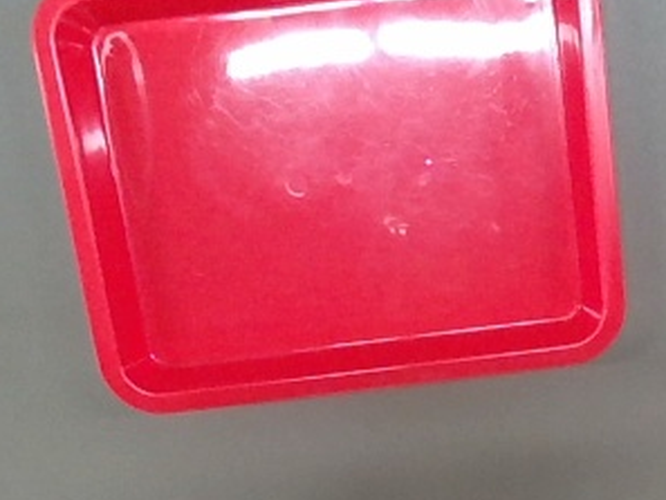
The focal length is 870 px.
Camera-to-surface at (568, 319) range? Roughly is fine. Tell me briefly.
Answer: I'd say 550 millimetres.
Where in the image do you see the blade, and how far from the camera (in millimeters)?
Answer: No blade in view, so I can't say.
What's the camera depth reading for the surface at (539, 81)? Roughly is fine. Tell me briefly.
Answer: Looks like 543 millimetres.
